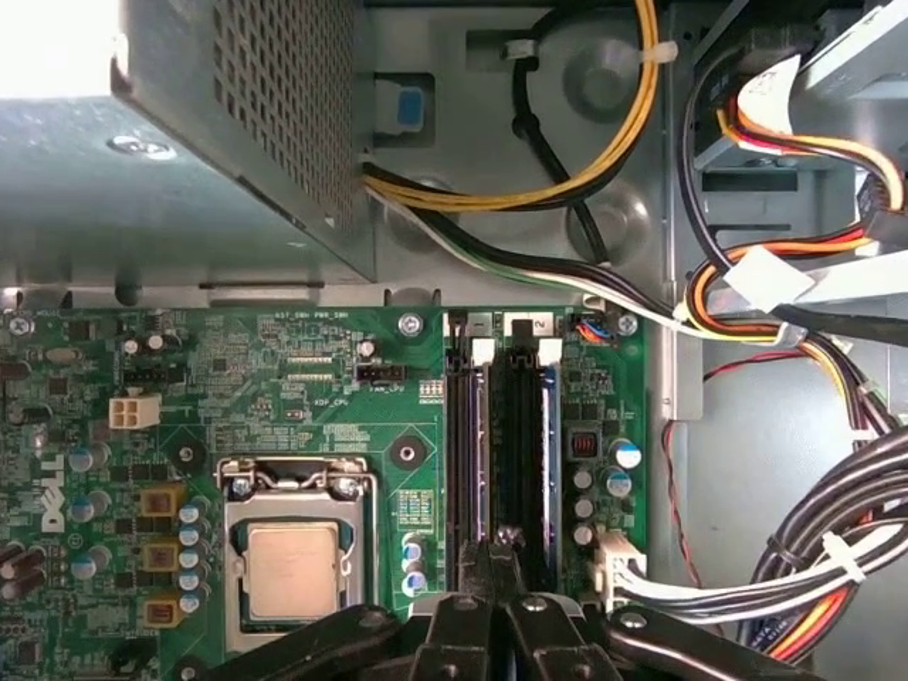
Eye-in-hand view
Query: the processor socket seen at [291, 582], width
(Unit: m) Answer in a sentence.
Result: The width across the processor socket seen at [291, 582] works out to 0.030 m.
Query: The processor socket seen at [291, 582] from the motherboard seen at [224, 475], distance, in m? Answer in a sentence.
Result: The motherboard seen at [224, 475] lies at a distance from the processor socket seen at [291, 582] of about 0.041 m.
